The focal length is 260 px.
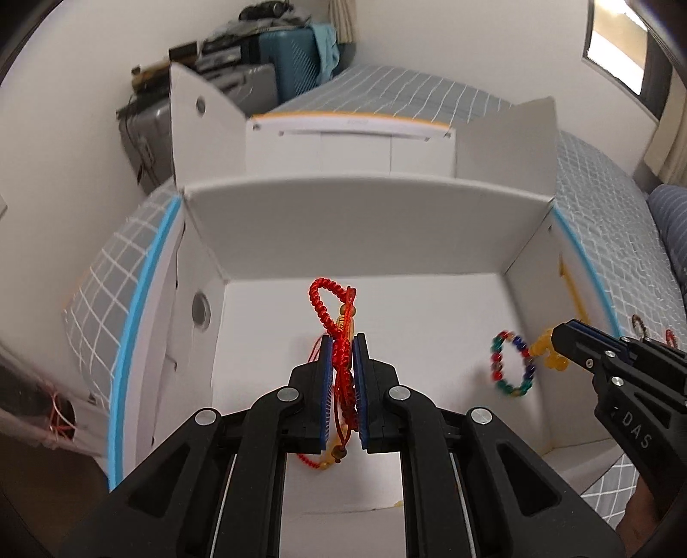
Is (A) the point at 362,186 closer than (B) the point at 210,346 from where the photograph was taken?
Yes

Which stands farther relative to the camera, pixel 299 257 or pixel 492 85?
pixel 492 85

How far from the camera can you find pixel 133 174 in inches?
22.15

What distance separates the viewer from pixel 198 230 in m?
0.194

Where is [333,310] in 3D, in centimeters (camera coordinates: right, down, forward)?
(-0.8, 2.7, 24.8)

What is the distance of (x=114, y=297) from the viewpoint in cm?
22.7

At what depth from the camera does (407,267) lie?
0.265 meters

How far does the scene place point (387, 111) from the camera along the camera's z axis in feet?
2.067

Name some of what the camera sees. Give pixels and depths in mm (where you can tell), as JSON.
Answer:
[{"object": "white box", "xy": [421, 223], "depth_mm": 216}, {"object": "multicoloured bead bracelet", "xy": [513, 363]}]

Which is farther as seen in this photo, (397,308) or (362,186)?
(397,308)

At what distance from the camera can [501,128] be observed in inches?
10.04

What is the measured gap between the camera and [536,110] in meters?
0.184

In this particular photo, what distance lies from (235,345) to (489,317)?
0.852 ft

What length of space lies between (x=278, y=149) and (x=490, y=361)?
0.396m

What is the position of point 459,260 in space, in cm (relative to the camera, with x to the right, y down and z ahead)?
(12.5, -2.3, 26.1)

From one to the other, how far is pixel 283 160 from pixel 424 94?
70.4 cm

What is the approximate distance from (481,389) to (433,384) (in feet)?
0.166

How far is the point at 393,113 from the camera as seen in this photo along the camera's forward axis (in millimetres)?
625
